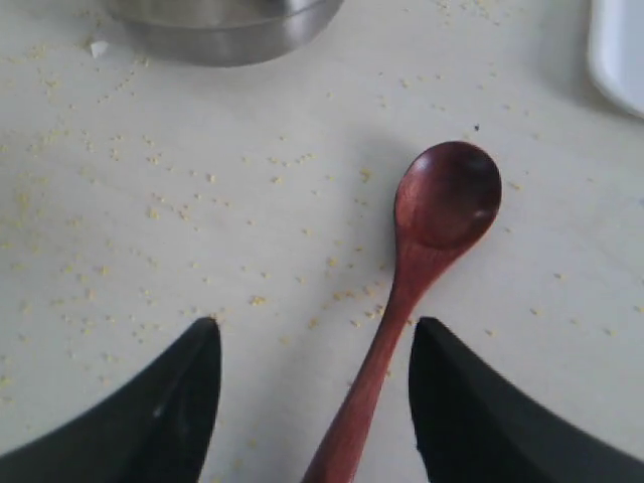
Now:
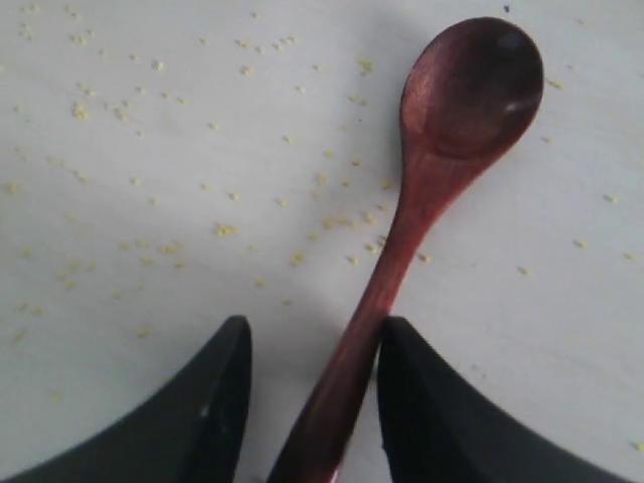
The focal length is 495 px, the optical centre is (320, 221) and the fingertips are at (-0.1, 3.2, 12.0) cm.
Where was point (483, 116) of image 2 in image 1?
[457, 217]
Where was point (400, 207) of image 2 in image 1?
[395, 284]
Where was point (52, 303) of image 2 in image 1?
[126, 353]
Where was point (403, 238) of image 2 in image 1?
[397, 308]
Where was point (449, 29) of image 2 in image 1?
[430, 149]
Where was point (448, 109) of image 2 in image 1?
[430, 210]
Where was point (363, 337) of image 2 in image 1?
[367, 387]
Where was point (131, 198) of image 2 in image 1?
[189, 277]
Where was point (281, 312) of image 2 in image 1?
[301, 364]
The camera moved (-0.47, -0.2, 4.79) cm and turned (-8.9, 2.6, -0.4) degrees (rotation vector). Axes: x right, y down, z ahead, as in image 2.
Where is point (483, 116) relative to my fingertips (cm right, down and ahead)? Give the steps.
In image 1: (457, 217)
Lens distortion: small
With the camera's turn undone = (457, 217) rotated by (8.9, -2.6, 0.4) degrees = (435, 141)
Disparity in x = 435 − 483 = -48 px
Pixels from centre = 435 − 320 = 115 px
Depth = (focal length × move right − pixels from centre × move ahead) ÷ disparity = (495 × (-0.47) − 115 × 4.79) ÷ (-48) = (-232.65 − 550.85) ÷ (-48) = -783.5 ÷ (-48) = 16.3 cm
Right of the camera = (x − centre x) × depth ÷ focal length = (483 − 320) × 16.3 ÷ 495 = 5.4 cm
Down from the camera = (y − centre y) × depth ÷ focal length = (116 − 221) × 16.3 ÷ 495 = -3.5 cm
Offset = (right, down, depth) − fingertips = (5.4, -3.5, 16.3) − (-0.1, 3.2, 12.0) = (5.5, -6.7, 4.3) cm
Between the fingers? no
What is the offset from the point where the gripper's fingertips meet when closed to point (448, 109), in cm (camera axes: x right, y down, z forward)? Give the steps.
In image 1: (430, 210)
Lens distortion: small
With the camera's turn undone = (430, 210) rotated by (8.9, -2.6, 0.4) degrees = (408, 133)
Disparity in x = 408 − 448 = -40 px
Pixels from centre = 408 − 320 = 88 px
Depth = (focal length × move right − pixels from centre × move ahead) ÷ disparity = (495 × (-0.47) − 88 × 4.79) ÷ (-40) = (-232.65 − 421.52) ÷ (-40) = -654.17 ÷ (-40) = 16.4 cm
Right of the camera = (x − centre x) × depth ÷ focal length = (448 − 320) × 16.4 ÷ 495 = 4.2 cm
Down from the camera = (y − centre y) × depth ÷ focal length = (109 − 221) × 16.4 ÷ 495 = -3.7 cm
Offset = (right, down, depth) − fingertips = (4.2, -3.7, 16.4) − (-0.1, 3.2, 12.0) = (4.3, -6.9, 4.4) cm
Between the fingers? no
